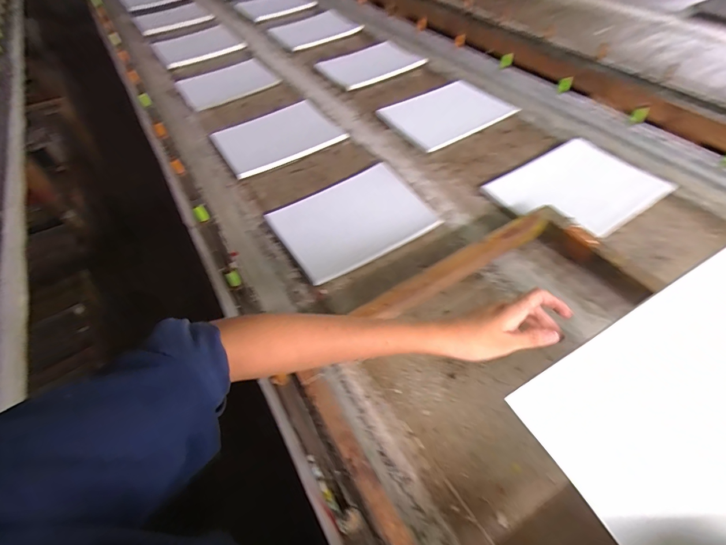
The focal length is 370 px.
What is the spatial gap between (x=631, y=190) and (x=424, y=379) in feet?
1.795

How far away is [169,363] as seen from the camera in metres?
0.271

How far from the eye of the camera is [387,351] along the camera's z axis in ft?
1.115

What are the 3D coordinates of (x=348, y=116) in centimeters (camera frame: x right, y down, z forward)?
(-3.9, -41.2, 96.3)

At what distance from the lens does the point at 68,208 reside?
1.412m

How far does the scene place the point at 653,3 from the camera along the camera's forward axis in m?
1.393

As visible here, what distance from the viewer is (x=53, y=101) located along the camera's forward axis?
201.8cm

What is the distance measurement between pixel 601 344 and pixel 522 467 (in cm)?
18.5

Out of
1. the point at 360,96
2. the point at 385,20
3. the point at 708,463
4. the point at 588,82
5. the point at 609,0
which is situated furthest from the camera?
the point at 609,0

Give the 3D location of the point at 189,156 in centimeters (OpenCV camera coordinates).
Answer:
(-42.1, -28.1, 88.6)

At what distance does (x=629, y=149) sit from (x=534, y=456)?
0.701 m

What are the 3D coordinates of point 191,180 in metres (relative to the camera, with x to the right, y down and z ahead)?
(-0.382, -0.203, 0.812)

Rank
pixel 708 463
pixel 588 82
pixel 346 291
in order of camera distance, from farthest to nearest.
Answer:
pixel 588 82
pixel 346 291
pixel 708 463

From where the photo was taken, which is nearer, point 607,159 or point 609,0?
point 607,159

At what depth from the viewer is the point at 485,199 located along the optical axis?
72.2 cm

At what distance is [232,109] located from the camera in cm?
104.4

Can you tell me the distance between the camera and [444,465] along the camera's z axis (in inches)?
17.25

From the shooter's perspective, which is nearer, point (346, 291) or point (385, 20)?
point (346, 291)

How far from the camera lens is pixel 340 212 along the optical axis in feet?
2.314

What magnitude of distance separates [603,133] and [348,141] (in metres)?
0.573

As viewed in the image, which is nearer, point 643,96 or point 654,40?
point 643,96

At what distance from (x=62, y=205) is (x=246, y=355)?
60.02 inches

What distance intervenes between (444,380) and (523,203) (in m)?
0.384
